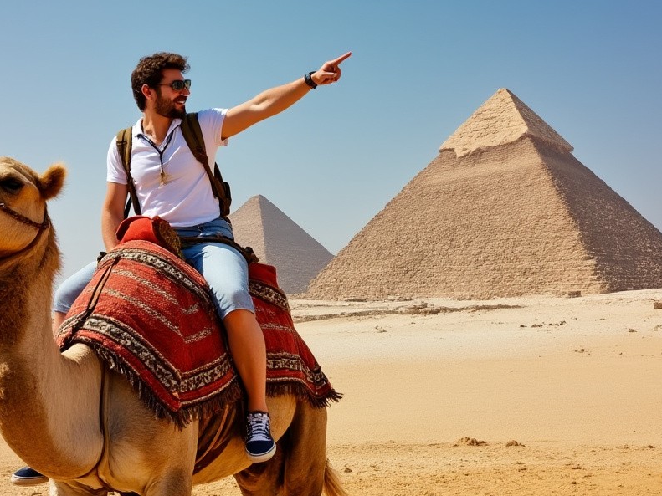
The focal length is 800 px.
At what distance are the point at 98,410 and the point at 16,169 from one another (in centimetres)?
75

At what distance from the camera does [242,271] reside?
2932 millimetres

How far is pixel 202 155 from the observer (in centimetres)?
302

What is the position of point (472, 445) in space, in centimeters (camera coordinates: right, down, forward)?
(143, 200, 813)

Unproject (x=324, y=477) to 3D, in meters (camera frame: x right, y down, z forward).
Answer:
(-0.03, 1.08, 3.77)

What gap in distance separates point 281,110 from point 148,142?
1.73 ft

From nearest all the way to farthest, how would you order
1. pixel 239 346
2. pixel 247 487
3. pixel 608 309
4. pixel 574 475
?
pixel 239 346 < pixel 247 487 < pixel 574 475 < pixel 608 309

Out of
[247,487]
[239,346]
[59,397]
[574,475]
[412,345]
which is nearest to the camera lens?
[59,397]

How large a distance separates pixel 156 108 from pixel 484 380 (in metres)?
11.1

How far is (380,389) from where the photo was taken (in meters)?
13.0

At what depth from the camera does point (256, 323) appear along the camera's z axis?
2.83 meters

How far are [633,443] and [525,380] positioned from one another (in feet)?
16.5

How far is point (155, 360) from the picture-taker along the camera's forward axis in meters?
2.45

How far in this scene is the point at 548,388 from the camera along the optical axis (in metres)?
12.3

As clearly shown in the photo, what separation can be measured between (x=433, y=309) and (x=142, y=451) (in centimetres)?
3070

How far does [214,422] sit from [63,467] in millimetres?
625

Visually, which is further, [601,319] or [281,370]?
[601,319]

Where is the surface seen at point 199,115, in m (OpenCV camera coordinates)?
(-0.51, -0.51, 3.11)

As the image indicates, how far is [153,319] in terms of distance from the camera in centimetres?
254

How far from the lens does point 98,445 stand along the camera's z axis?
2320 mm

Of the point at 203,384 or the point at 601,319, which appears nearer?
the point at 203,384

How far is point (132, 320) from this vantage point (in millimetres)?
2511

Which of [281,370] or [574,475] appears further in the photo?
[574,475]
